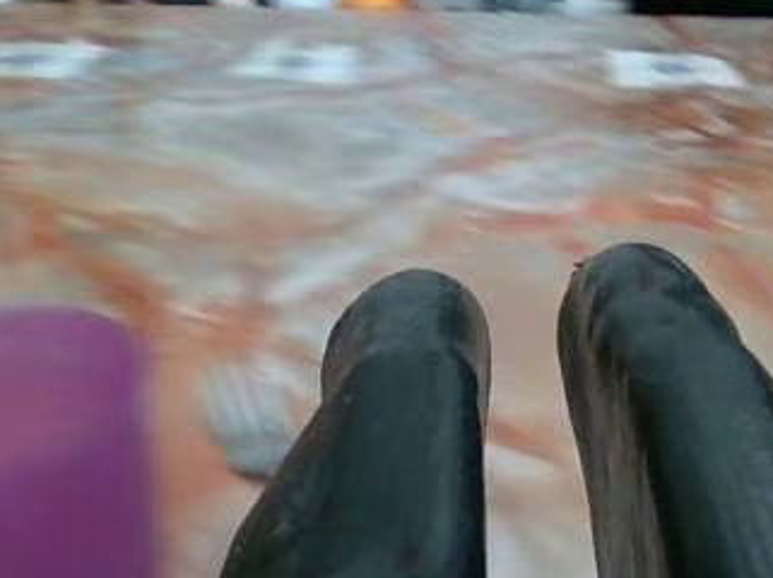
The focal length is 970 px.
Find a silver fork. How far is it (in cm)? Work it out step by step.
Position in the image: (246, 408)
Endpoints: (215, 435), (282, 401)
Span in pixels = sqrt((282 - 215)**2 + (435 - 401)**2) = 75 px
Actual span ~ 2.8 cm
Distance = focal length * actual span / span in pixels = 970 * 2.8 / 75 = 36.2 cm
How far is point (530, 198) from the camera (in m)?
0.542
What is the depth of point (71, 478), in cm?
20.8
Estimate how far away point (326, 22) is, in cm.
91.8
